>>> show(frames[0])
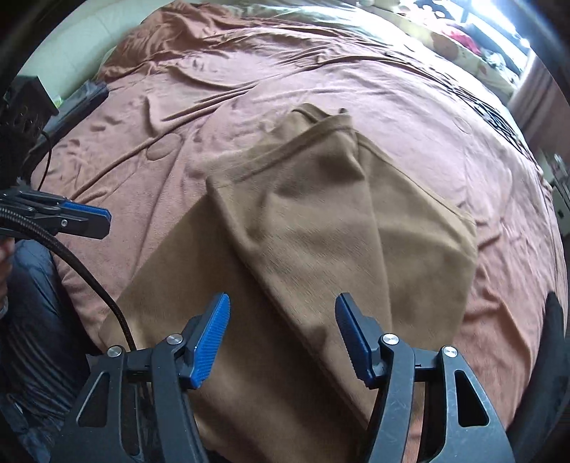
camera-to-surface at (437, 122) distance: 28.9 centimetres
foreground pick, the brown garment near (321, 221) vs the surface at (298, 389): The surface at (298, 389)
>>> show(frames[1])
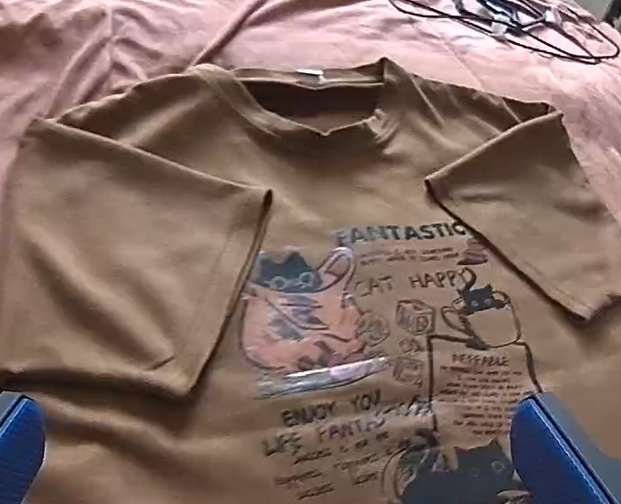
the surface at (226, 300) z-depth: 33.9 centimetres
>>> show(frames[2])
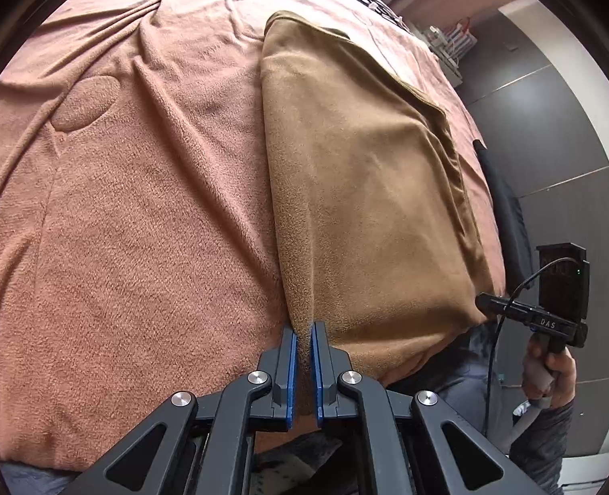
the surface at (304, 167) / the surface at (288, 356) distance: 10.9 centimetres
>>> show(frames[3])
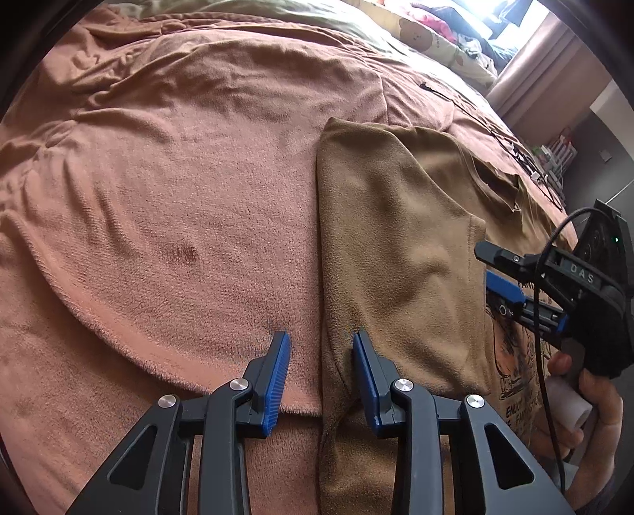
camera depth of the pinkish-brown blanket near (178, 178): 13.9 centimetres
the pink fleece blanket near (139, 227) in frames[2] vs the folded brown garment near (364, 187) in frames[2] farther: The folded brown garment
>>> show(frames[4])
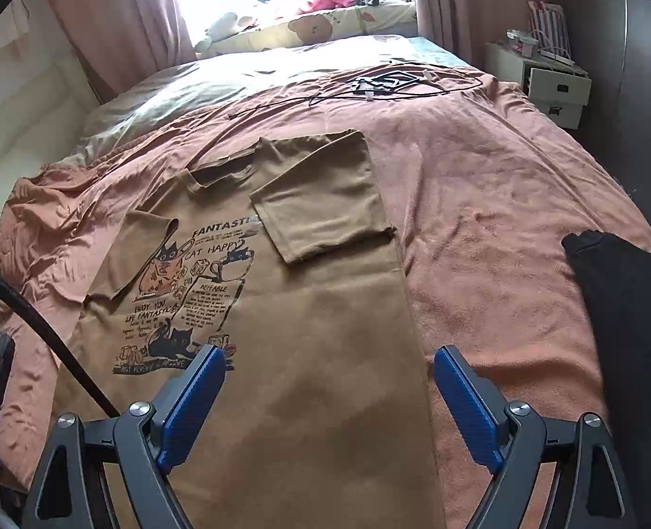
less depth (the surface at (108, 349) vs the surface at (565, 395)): The surface at (565, 395)
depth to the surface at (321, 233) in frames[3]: 14.9 centimetres
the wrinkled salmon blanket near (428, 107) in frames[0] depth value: 30.6 centimetres
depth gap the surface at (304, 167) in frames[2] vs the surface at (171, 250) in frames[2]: 4.1 centimetres
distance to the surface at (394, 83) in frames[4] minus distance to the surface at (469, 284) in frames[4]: 30.7 centimetres
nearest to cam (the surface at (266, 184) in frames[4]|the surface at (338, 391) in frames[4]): The surface at (338, 391) in frames[4]
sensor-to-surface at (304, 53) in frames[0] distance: 37.9 centimetres
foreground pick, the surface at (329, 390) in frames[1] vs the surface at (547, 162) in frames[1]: The surface at (329, 390) in frames[1]
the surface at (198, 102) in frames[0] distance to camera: 26.1 centimetres
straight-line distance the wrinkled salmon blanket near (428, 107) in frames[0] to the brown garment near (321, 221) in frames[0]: 39.4 centimetres
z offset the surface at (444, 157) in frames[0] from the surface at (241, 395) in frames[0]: 14.4 centimetres
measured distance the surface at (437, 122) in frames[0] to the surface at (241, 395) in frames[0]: 46.9 centimetres
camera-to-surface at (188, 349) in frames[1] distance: 30.8 centimetres
